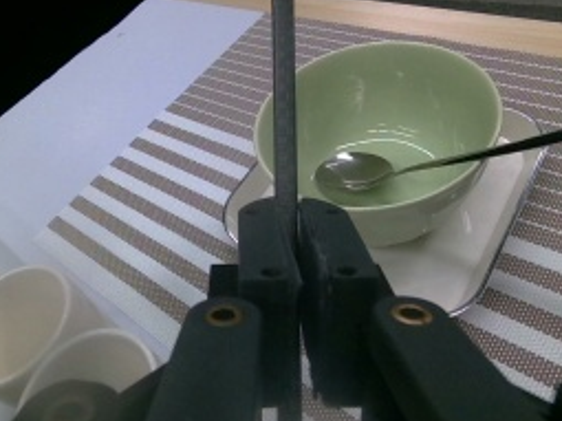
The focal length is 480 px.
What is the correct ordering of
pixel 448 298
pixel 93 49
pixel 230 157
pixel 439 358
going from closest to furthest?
pixel 439 358 < pixel 448 298 < pixel 230 157 < pixel 93 49

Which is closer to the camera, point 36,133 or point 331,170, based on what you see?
point 331,170

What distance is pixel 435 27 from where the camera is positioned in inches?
15.80

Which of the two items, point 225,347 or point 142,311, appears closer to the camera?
point 225,347

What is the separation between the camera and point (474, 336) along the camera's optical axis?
23.2 centimetres

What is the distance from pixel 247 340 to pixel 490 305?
20.5 centimetres

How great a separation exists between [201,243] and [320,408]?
0.12 metres

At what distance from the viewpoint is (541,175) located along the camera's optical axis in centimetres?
28.0

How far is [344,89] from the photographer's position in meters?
0.29

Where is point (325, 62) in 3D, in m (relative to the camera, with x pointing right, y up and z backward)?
(0.025, 0.086, -0.281)

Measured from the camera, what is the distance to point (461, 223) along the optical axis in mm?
267

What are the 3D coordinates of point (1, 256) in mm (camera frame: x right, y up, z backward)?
(-205, -34, -335)

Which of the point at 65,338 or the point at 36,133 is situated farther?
the point at 36,133

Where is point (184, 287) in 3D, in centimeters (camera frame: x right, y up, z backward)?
(-5.8, -4.6, -28.4)

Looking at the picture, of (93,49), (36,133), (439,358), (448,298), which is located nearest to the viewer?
(439,358)

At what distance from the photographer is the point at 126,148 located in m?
0.38

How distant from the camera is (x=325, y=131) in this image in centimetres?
29.7

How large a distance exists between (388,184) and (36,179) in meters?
0.28

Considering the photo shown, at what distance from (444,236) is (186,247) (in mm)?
153

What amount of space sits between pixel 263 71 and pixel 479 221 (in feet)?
0.72

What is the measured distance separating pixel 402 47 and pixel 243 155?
0.424 ft

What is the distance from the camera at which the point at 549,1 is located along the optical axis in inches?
55.48

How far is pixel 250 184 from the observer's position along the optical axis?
12.00 inches
